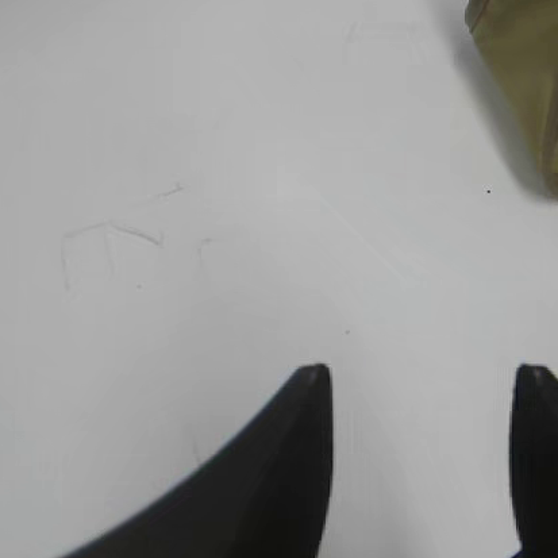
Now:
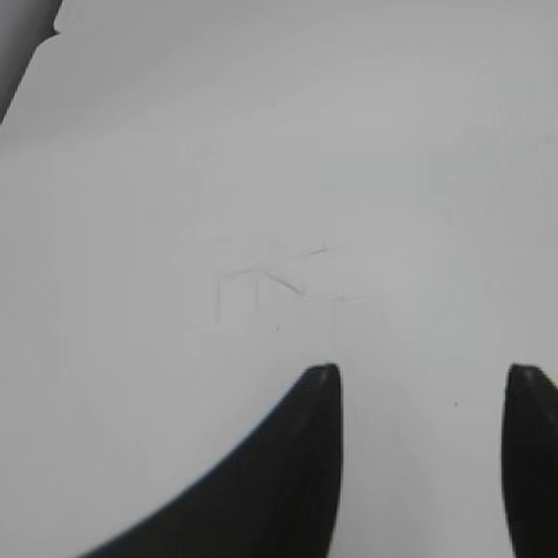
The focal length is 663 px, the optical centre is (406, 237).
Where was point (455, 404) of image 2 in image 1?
[347, 331]
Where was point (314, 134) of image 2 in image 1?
[142, 52]
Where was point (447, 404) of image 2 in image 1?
[339, 333]
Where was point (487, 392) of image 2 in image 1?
[377, 313]
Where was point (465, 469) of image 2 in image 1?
[366, 396]
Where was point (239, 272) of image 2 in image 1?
[82, 227]
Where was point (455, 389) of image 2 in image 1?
[345, 316]
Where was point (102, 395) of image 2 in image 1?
out of view
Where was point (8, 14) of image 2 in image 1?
out of view
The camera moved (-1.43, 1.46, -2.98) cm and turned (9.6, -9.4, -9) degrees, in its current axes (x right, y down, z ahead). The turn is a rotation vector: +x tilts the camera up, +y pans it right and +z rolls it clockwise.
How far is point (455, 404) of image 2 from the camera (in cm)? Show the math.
In image 1: (347, 331)
Lens distortion: small
Without the rotation = (347, 331) rotated by (-9.6, 9.4, 9) degrees = (432, 445)
Disparity in y = 445 - 404 = 41 px
Pixels from centre = 445 - 237 = 208 px
Depth = (focal length * move down - pixels from centre * move ahead) / disparity = (663 * 1.46 - 208 * (-2.98)) / 41 = (967.98 - (-619.84)) / 41 = 1587.82 / 41 = 38.7 cm
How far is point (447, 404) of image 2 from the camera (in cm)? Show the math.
In image 1: (339, 333)
Lens distortion: small
Without the rotation = (339, 333) rotated by (-9.6, 9.4, 9) degrees = (424, 446)
Disparity in y = 446 - 404 = 42 px
Pixels from centre = 446 - 237 = 209 px
Depth = (focal length * move down - pixels from centre * move ahead) / disparity = (663 * 1.46 - 209 * (-2.98)) / 42 = (967.98 - (-622.82)) / 42 = 1590.8 / 42 = 37.9 cm
